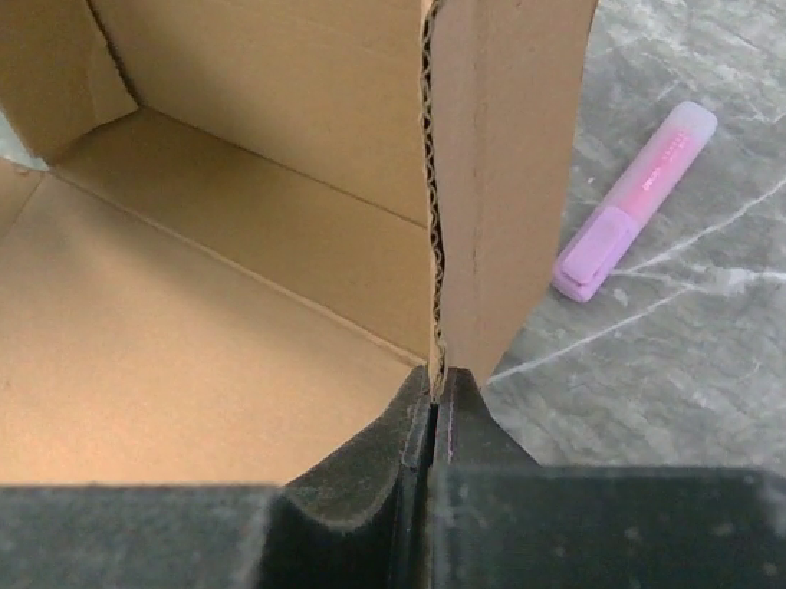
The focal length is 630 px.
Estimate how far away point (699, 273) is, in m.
0.30
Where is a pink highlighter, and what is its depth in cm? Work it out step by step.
Location: (611, 229)
Edge pixels: (614, 186), (653, 215)
Size in the image = sqrt((653 - 614)**2 + (215 - 186)**2) = 49 px
True size ~ 2.3 cm
Distance = focal length * true size / size in the image = 630 * 2.3 / 49 = 29.6 cm
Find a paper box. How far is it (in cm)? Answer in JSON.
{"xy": [150, 315], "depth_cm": 28.4}
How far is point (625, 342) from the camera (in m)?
0.29
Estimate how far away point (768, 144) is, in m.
0.31
